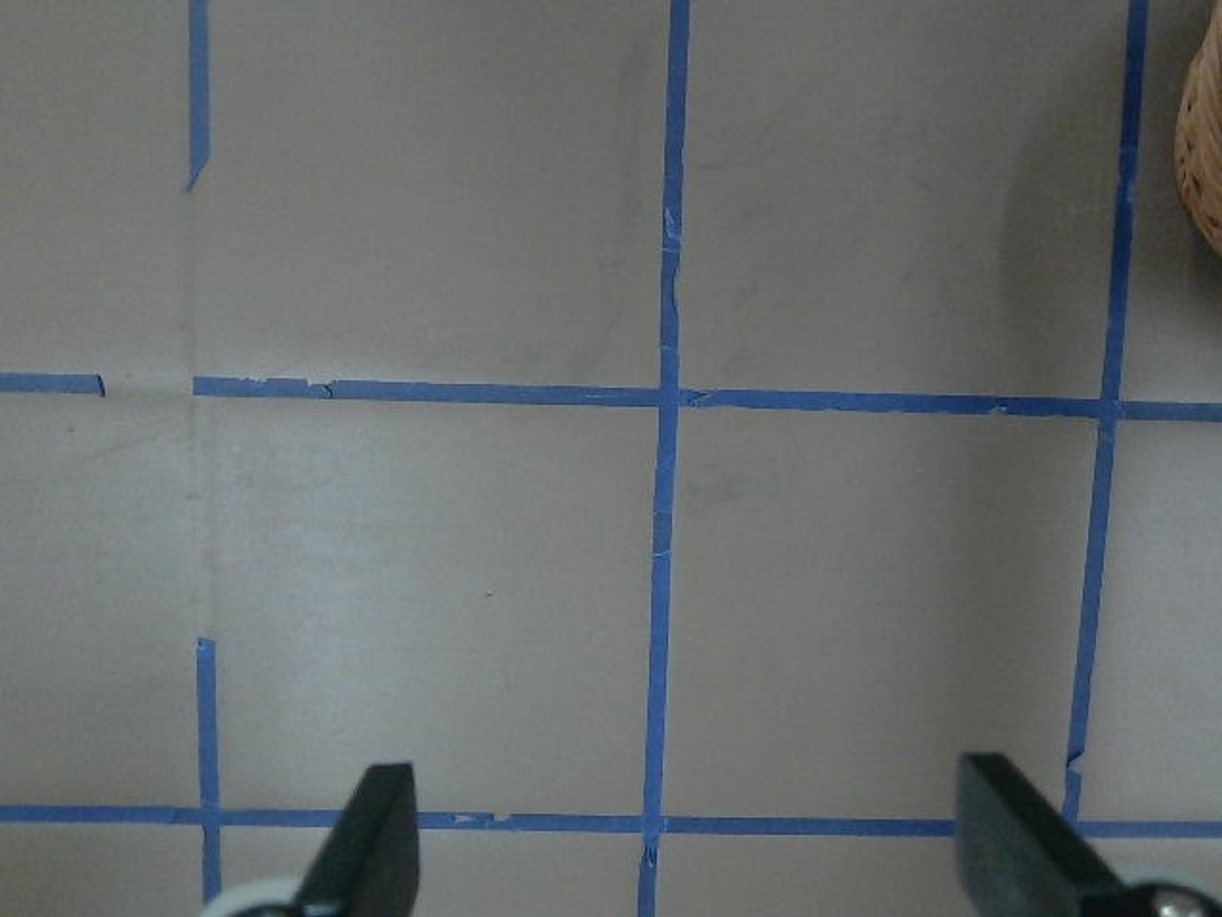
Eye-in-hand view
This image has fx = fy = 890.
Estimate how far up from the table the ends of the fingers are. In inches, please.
12.5 inches
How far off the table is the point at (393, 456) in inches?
0.0 inches
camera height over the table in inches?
18.5 inches
